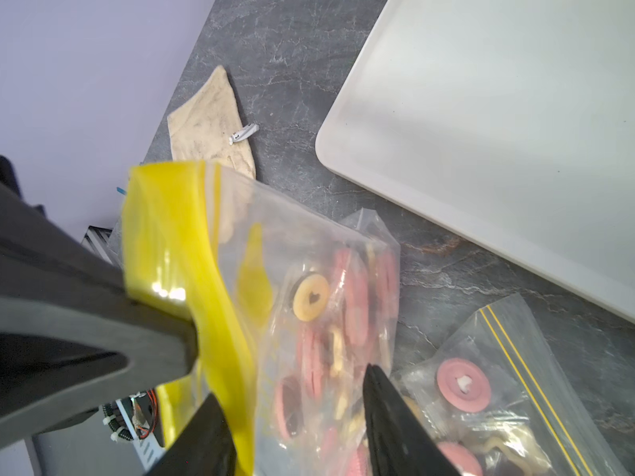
Q1. Give the up/down error between the gripper's forward axis and the ziploc bag located at (499, 409), measured in the wrist camera view.
A1. down 88 millimetres

Q2. Is the yellow zip strip located at (488, 306) on the left or right of the gripper as seen in the photo?
A2. right

Q3. How far must the end effector move forward until its tips are level with the yellow zip strip located at (488, 306)?
A3. 94 millimetres

Q4. Tell me whether the jaws would still fall short of the ziploc bag located at (499, 409) once pushed 60 millimetres along their axis.
A4. nope

